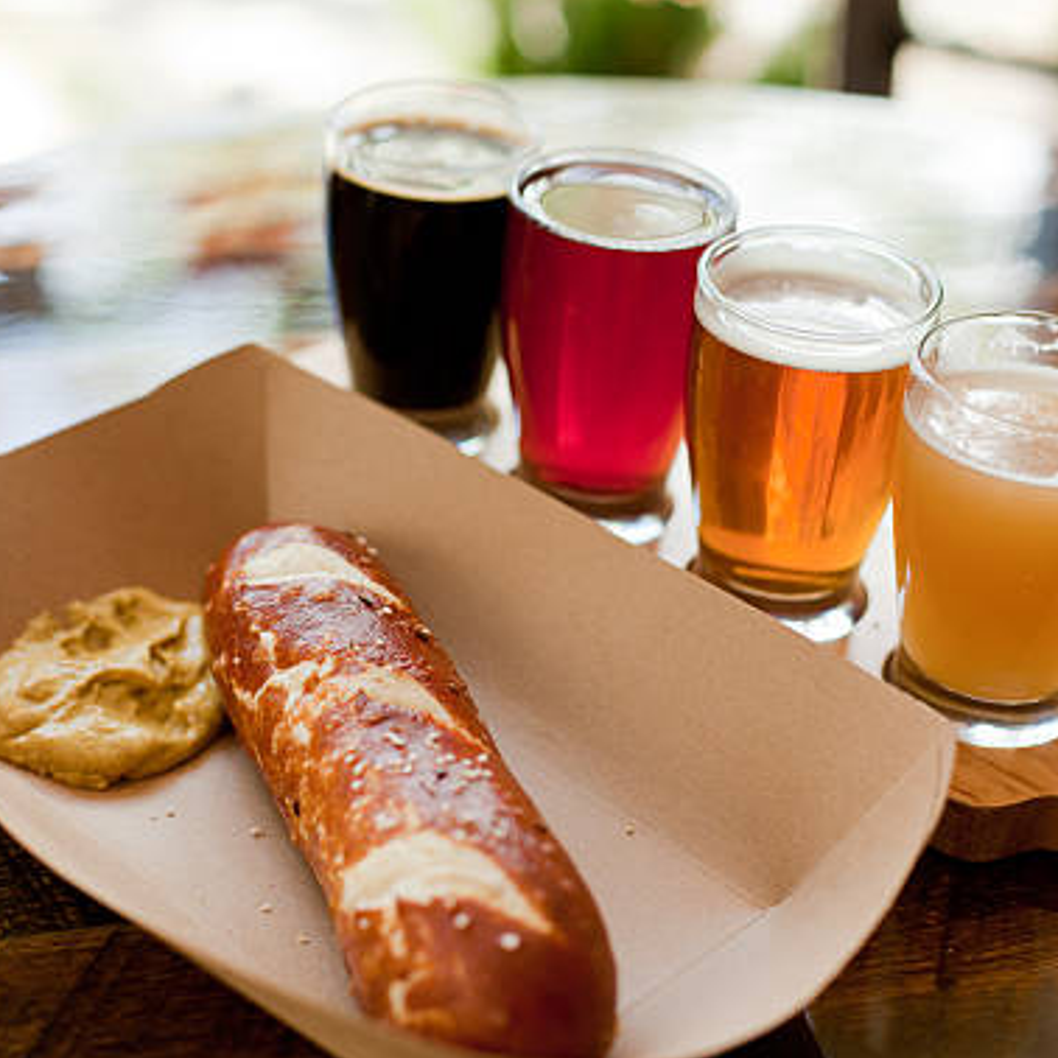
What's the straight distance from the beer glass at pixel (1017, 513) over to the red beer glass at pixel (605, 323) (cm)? 12.2
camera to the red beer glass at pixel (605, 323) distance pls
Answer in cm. 60.0
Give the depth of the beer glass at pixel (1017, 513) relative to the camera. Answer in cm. 52.8
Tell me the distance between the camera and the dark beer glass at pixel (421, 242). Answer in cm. 62.7
